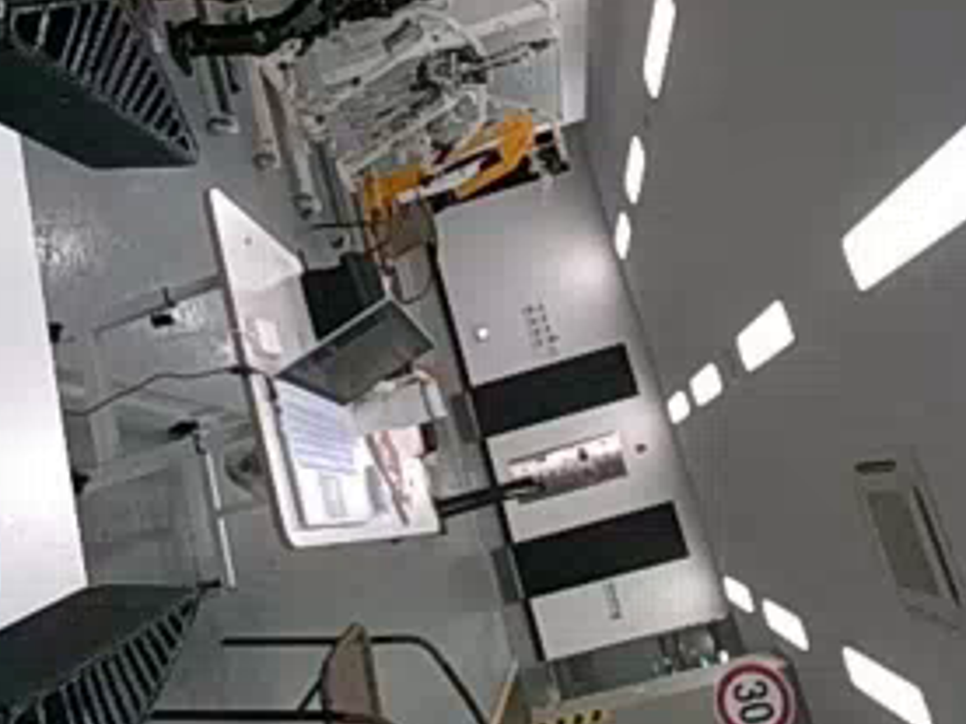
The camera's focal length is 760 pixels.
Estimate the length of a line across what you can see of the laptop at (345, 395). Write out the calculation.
Real size: about 35.8 cm
Edges: (311, 527), (369, 307)
Size in pixels = sqrt((369 - 311)^2 + (527 - 307)^2) = 228 px
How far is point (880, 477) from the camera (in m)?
3.976
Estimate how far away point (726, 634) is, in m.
9.517
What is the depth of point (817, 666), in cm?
641.8
